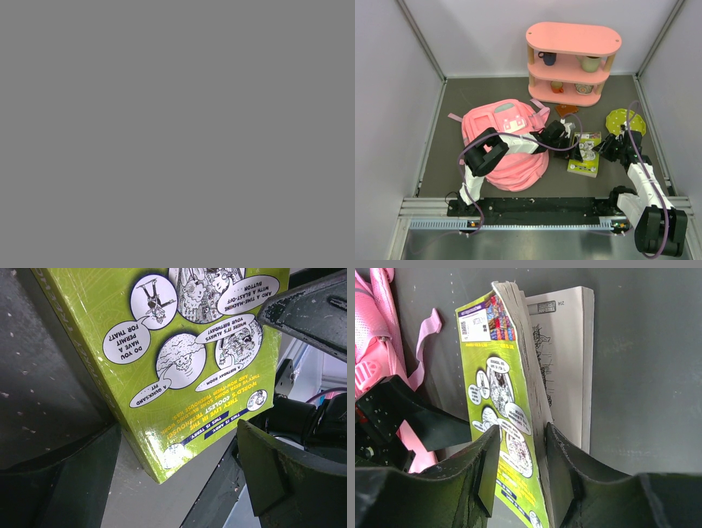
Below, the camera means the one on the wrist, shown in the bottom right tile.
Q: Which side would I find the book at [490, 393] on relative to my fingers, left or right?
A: For the book at [490, 393], it's left.
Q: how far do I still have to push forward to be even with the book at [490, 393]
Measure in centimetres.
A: Approximately 4 cm.
